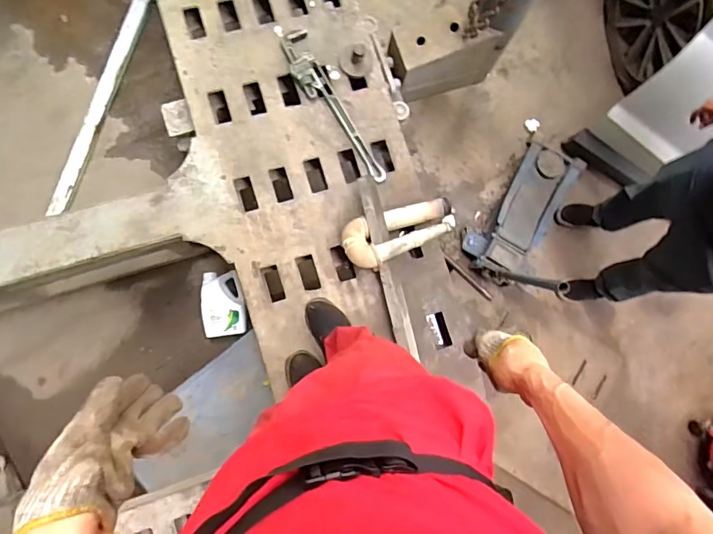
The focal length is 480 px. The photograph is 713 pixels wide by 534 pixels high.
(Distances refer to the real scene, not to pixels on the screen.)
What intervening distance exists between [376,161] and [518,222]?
30.31 inches

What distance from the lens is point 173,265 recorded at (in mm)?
1901

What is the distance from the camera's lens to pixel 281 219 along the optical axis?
4.761ft

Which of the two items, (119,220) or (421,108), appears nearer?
(119,220)

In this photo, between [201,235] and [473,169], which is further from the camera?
[473,169]

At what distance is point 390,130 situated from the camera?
1.495 m

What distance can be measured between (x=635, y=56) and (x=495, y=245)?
3.264ft

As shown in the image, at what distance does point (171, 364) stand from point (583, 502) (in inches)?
68.93

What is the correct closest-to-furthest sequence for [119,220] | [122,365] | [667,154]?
1. [119,220]
2. [667,154]
3. [122,365]

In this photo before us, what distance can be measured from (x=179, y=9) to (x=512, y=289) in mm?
1610

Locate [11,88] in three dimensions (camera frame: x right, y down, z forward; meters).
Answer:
(-1.297, -0.676, 1.874)

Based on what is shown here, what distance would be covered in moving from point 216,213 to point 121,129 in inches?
32.53

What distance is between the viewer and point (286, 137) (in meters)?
1.484

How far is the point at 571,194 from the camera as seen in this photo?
6.706ft

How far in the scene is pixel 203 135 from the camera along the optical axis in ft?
4.850

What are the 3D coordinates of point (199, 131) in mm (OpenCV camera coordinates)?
(-475, -413, 1479)

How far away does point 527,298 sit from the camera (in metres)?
2.023

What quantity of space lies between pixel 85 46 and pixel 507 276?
185.9cm

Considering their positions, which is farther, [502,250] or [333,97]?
[502,250]

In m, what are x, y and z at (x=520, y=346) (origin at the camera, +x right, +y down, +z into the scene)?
(0.223, 0.108, 0.638)

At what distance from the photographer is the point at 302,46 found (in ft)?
4.986

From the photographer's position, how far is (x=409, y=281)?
1442 millimetres

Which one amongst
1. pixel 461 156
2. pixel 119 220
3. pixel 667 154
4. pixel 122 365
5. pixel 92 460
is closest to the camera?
pixel 92 460
